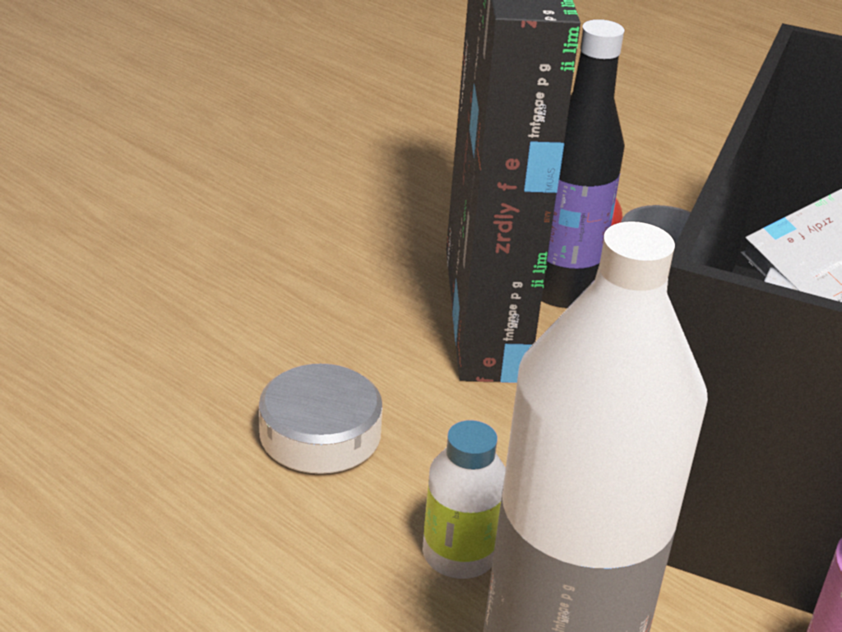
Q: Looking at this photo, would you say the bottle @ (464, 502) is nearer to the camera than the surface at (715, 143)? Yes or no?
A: Yes
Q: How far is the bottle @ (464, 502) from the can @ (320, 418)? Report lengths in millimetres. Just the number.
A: 144
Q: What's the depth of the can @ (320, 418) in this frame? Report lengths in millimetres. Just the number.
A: 865
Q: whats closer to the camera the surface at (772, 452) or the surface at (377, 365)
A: surface at (772, 452)
